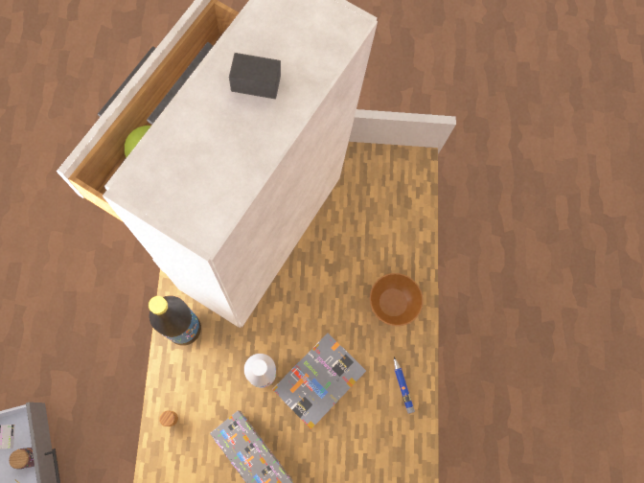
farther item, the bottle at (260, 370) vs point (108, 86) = Point (108, 86).
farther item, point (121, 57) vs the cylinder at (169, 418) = Point (121, 57).
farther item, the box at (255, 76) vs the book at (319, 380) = The book.
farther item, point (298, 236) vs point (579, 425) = Point (579, 425).
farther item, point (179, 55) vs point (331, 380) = Point (331, 380).
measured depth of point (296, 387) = 1.3 m.
